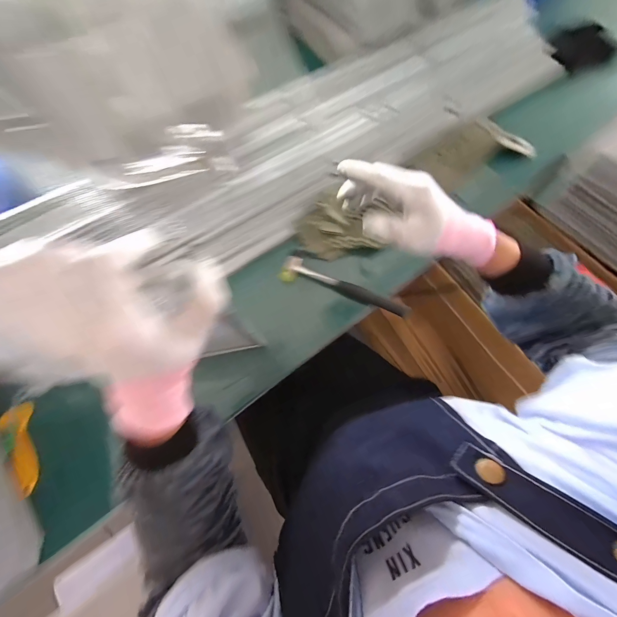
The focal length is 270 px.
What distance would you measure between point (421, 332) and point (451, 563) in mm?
748

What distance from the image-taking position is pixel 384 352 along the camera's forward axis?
107.9cm

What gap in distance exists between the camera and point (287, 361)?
58.6cm

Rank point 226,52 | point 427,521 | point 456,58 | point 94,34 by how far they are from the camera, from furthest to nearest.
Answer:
1. point 456,58
2. point 226,52
3. point 94,34
4. point 427,521

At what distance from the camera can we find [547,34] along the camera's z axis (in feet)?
2.32

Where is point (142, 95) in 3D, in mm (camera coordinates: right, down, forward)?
(-280, -358, 451)

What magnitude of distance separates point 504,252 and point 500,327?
0.361 ft

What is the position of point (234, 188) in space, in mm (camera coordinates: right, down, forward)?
(-152, -246, 550)

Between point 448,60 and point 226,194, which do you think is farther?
point 448,60

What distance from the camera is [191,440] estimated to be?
24.5 cm

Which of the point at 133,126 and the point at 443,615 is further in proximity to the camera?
the point at 133,126

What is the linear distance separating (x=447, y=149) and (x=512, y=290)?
1.272 feet

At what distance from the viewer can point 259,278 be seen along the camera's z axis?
58.0 centimetres

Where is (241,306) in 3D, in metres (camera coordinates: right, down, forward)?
(-0.141, -0.004, 0.565)

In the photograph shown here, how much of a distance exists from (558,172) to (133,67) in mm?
767

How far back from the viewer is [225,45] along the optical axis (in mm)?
466

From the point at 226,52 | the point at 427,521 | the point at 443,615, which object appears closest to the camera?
the point at 443,615

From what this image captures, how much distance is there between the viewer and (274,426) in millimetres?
525

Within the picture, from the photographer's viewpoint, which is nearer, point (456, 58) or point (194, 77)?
point (194, 77)

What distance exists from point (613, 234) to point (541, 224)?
109 millimetres

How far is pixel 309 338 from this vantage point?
60.1cm

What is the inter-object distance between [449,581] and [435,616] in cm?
1.9

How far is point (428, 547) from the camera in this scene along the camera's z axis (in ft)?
0.60
